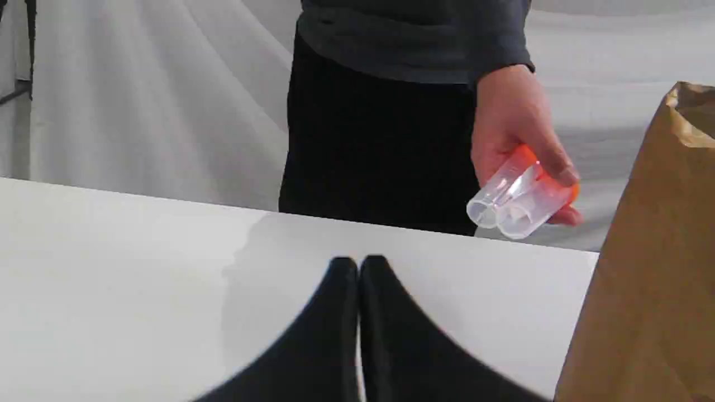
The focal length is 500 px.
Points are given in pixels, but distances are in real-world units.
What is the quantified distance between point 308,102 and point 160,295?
0.37 metres

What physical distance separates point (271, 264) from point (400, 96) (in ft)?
0.98

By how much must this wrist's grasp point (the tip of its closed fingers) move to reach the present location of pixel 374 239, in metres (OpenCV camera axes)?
(0.029, 0.061, 0.548)

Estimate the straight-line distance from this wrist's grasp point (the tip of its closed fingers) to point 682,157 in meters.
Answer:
0.27

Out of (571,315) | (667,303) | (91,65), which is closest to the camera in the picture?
(667,303)

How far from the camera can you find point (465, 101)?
2.385 ft

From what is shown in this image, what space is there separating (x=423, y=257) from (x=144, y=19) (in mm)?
726

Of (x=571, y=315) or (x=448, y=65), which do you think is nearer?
(x=571, y=315)

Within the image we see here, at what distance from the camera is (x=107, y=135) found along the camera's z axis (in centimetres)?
105.5

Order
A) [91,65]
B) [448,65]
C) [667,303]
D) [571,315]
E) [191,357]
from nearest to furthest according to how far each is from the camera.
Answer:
[667,303]
[191,357]
[571,315]
[448,65]
[91,65]

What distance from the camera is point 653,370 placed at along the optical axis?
30.5cm

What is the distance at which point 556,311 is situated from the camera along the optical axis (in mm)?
560

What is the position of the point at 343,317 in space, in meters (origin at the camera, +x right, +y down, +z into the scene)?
(-0.001, 0.025, 0.087)

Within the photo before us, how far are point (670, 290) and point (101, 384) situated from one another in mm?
393

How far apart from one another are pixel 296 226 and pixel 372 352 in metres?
0.60

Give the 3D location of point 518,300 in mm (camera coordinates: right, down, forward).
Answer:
(188, 145, 570)

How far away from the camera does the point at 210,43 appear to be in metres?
1.00

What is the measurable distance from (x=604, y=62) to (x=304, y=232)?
2.670 feet

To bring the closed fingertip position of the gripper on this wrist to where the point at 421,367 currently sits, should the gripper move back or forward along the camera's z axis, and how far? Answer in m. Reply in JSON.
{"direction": "back", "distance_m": 0.052}

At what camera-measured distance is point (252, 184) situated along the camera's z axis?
43.10 inches

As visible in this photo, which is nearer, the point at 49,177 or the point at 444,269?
the point at 444,269

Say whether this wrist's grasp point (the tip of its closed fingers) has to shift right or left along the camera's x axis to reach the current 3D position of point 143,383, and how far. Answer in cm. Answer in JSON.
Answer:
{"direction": "left", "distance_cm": 15.9}

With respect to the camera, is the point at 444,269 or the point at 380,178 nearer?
the point at 444,269

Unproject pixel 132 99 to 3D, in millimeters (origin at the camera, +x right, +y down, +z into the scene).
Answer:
(-447, -148, 1032)

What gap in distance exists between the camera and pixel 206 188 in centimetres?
108.5

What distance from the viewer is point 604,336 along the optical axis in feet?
1.17

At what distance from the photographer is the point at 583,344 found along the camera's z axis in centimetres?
38.2
